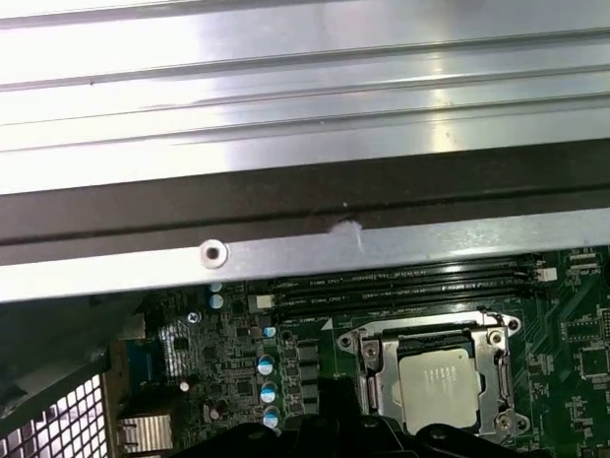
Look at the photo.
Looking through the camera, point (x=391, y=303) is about 8.3 inches away.
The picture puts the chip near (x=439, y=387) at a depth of 8.0 inches.
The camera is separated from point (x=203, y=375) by 8.4 inches.
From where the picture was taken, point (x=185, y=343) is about 8.3 inches away.
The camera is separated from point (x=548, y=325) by 8.4 inches.
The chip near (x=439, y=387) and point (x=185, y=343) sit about 5.5 inches from each other.
